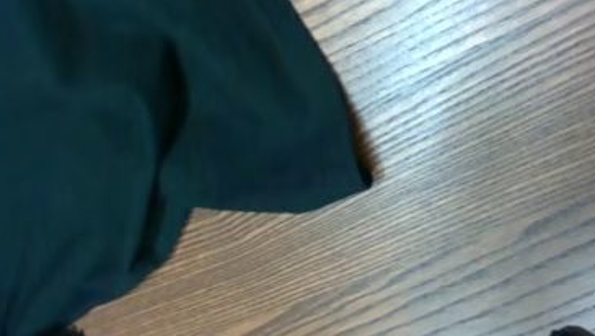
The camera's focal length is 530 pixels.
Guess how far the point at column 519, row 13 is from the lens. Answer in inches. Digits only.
9.9
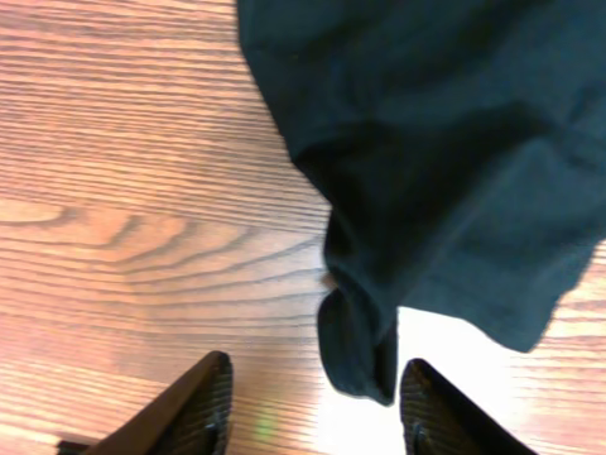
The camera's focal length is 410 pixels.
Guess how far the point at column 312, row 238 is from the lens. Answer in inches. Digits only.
7.8
